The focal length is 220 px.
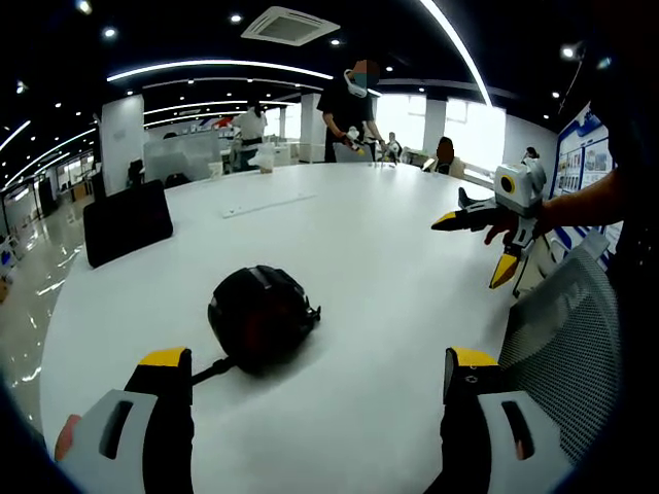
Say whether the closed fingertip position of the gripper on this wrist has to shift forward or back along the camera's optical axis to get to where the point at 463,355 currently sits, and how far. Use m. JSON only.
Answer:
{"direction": "back", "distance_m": 0.028}

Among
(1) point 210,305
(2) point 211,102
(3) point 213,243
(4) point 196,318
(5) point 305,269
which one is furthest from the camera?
(2) point 211,102

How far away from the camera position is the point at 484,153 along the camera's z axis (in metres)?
3.822

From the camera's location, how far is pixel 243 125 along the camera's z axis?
2464 millimetres

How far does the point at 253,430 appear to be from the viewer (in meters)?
0.126

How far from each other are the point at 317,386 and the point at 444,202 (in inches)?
32.88

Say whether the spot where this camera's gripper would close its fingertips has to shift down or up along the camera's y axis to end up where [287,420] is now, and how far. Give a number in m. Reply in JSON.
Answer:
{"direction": "down", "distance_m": 0.081}

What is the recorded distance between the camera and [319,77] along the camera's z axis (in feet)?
14.678

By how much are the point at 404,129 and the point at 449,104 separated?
1615 millimetres

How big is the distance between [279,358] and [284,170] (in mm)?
1069

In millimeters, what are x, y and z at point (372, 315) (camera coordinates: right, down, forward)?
(58, 76, 250)

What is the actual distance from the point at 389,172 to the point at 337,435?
1.401m

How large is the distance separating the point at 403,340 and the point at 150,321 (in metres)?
0.310

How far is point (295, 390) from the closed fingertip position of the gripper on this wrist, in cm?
8.6

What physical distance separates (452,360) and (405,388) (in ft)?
0.353

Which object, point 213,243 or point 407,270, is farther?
point 213,243

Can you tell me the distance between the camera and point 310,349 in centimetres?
20.5

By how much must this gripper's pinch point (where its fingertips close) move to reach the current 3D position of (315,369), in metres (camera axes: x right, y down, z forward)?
(-0.012, 0.053, 0.069)

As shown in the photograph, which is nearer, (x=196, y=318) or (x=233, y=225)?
(x=196, y=318)

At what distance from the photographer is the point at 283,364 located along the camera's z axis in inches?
7.35

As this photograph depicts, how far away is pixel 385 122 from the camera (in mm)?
5574

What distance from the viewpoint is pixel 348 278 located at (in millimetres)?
313

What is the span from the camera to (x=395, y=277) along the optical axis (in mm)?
318

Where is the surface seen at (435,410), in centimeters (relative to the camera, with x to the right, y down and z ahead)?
(10.2, 14.5, 14.1)

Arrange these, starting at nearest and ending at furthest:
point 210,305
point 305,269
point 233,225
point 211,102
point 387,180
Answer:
point 210,305 < point 305,269 < point 233,225 < point 387,180 < point 211,102

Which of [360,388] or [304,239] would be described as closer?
[360,388]

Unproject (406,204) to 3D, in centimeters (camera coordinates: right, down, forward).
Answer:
(27.2, -15.9, 67.5)
